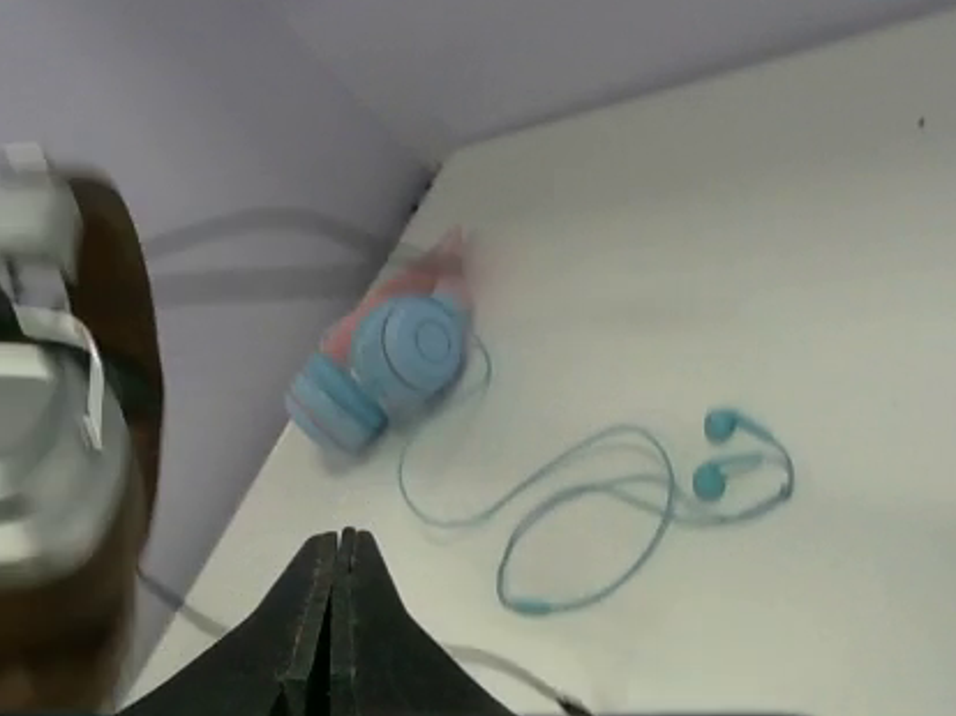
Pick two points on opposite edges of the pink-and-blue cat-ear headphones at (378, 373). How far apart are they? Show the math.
True size ≈ 15.6 cm
Edges: (305, 432), (465, 306)
Size in pixels = √((465 - 305)² + (432 - 306)²) = 204 px
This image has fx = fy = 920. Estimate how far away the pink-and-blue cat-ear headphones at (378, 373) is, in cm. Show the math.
Depth = focal length · true size / size in pixels = 920 · 15.6 / 204 = 70.4 cm
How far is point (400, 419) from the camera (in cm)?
72.9
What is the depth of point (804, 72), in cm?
59.7
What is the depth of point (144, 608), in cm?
87.5
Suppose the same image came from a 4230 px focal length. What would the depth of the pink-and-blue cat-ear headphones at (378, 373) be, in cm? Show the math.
Depth = focal length · true size / size in pixels = 4230 · 15.6 / 204 = 323.5 cm
